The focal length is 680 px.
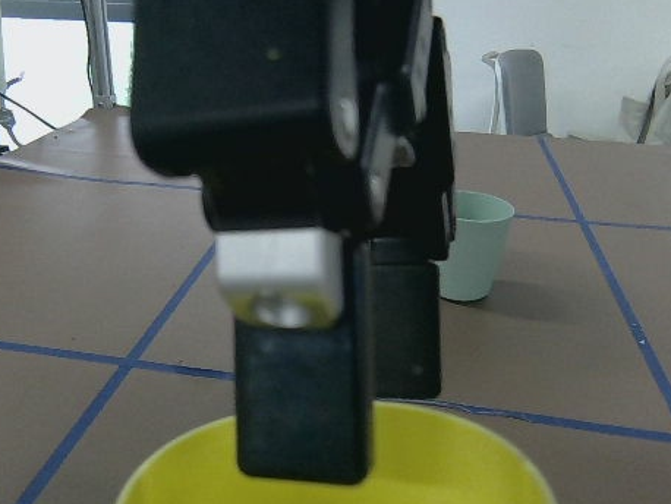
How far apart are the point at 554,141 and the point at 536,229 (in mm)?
423

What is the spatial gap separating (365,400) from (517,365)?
0.46 m

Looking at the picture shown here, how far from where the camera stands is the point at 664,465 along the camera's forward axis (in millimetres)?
450

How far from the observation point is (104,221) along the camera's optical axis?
30.29 inches

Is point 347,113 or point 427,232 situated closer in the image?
point 347,113

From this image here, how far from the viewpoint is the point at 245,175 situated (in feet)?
0.34

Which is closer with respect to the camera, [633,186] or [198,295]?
[198,295]

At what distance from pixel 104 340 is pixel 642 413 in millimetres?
412

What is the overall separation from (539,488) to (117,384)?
414 millimetres

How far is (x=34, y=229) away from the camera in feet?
2.43

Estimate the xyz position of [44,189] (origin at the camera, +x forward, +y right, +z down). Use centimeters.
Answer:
(85.4, -37.4, -8.1)

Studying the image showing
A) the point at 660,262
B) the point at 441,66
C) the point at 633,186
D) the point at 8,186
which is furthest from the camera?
the point at 633,186

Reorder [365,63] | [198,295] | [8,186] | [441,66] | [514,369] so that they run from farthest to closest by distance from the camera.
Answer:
[8,186]
[198,295]
[514,369]
[441,66]
[365,63]

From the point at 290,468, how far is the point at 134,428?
36.6 cm

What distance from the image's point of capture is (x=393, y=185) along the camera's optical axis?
18.0 centimetres

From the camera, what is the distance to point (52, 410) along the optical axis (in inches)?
17.95

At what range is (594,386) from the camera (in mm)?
527

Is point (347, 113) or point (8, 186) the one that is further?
point (8, 186)

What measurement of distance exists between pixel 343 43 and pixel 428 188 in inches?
3.45

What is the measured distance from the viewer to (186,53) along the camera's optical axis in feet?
0.31

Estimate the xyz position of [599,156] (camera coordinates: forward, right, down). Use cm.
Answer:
(110.9, 41.3, -15.0)

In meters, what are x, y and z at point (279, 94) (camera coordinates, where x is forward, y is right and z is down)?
(0.091, -0.008, -0.021)

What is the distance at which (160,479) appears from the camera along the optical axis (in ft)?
0.44
